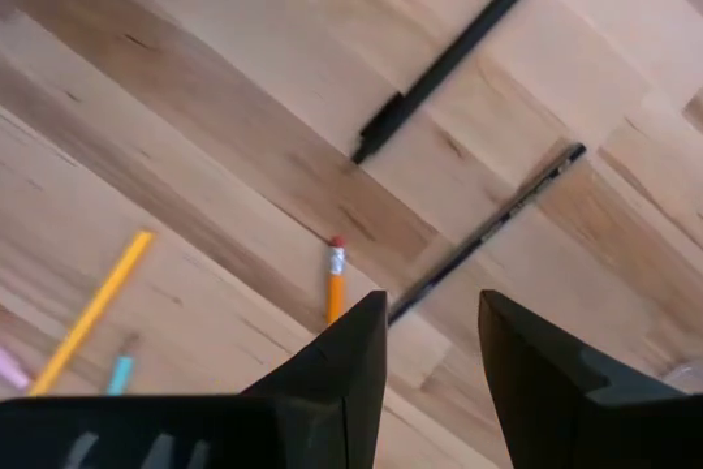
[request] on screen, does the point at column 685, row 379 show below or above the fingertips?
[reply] below
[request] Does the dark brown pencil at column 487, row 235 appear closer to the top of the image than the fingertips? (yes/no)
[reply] yes
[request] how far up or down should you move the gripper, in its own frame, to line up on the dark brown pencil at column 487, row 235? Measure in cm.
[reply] down by 2.7 centimetres
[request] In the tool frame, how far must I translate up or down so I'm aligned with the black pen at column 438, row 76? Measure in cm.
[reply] up by 5.6 centimetres
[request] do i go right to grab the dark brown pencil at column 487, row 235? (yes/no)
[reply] yes
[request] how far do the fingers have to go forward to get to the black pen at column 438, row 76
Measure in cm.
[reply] 13.7 centimetres
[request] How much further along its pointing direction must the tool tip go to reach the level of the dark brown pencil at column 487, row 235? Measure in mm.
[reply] 124 millimetres
